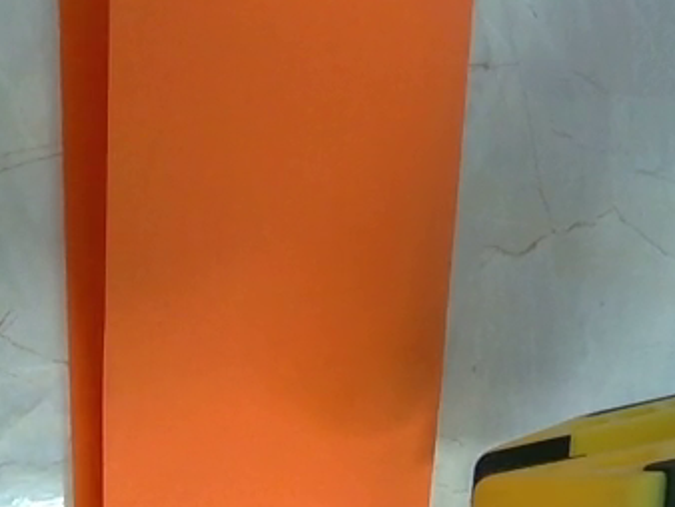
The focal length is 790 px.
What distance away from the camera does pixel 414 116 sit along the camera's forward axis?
175 millimetres

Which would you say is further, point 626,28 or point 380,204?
point 626,28

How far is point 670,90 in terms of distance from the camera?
0.877 ft

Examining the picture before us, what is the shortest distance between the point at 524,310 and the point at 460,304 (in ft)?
0.103

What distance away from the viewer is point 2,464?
4.67 inches

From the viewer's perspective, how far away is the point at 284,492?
16.3cm

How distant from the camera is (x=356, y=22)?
158mm

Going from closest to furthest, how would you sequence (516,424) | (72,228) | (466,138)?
(72,228), (466,138), (516,424)

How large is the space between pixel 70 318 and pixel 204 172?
3.5 centimetres

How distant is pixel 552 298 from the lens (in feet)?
0.769

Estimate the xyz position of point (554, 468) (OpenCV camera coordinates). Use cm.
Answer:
(4.0, 4.0, 14.8)

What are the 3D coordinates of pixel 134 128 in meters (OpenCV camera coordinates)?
(-0.033, -0.021, 0.127)

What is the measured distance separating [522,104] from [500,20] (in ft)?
0.076

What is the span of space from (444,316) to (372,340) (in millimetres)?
27

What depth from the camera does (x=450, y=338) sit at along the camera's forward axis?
0.659 feet

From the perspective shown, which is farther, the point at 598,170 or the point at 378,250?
the point at 598,170

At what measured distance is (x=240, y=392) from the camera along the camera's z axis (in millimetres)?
150

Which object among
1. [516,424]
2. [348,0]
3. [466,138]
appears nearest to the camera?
[348,0]

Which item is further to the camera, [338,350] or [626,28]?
[626,28]

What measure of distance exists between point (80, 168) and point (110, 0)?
2.7 centimetres

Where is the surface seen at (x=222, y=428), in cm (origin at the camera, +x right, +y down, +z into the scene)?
(-2.2, 3.4, 14.8)

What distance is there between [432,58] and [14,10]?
9.4 centimetres

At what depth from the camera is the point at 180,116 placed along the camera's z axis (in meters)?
0.133
